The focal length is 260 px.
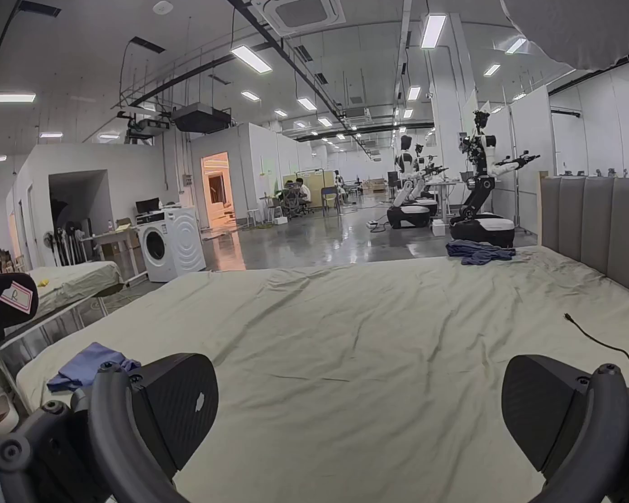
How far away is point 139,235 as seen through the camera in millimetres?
2807

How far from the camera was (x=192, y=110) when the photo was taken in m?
5.732

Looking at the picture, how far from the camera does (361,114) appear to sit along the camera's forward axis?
7.406 meters

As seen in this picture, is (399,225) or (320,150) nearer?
(399,225)

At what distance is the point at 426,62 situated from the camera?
16.469ft

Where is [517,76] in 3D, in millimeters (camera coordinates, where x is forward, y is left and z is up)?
(5035, -6159, 5587)

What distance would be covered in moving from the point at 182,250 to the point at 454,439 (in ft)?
10.467

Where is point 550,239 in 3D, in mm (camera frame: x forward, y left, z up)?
(844, -1076, 39)

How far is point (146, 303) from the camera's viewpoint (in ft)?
3.350

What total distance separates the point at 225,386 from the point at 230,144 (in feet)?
25.509

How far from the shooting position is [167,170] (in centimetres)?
712.8

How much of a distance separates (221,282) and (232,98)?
776.7 centimetres

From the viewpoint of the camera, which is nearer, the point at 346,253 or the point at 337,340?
the point at 337,340

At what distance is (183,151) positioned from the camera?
7.273m

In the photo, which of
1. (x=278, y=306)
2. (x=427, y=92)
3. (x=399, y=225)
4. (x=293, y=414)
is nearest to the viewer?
(x=293, y=414)

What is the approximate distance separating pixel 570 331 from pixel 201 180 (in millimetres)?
8538

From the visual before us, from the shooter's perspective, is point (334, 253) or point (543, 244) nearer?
point (543, 244)

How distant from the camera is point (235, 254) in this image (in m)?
4.220

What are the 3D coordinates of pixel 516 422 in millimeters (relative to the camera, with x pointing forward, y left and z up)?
(61, -71, -67)

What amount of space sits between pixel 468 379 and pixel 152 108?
27.529 feet

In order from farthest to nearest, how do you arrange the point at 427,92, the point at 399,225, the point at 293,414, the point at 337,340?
the point at 427,92
the point at 399,225
the point at 337,340
the point at 293,414

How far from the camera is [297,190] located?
7.068 metres

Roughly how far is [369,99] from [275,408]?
9008 millimetres
